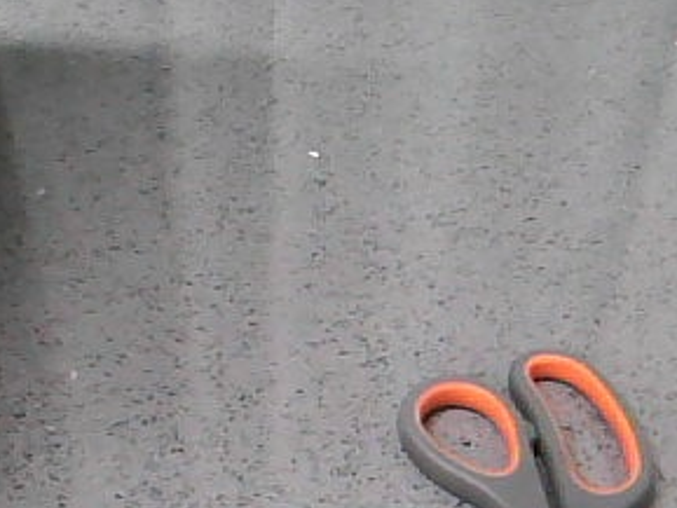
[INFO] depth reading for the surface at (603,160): 0.518 m
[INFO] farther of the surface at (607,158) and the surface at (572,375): the surface at (607,158)
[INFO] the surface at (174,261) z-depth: 0.444 m
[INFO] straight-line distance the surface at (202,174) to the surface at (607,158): 0.182 m
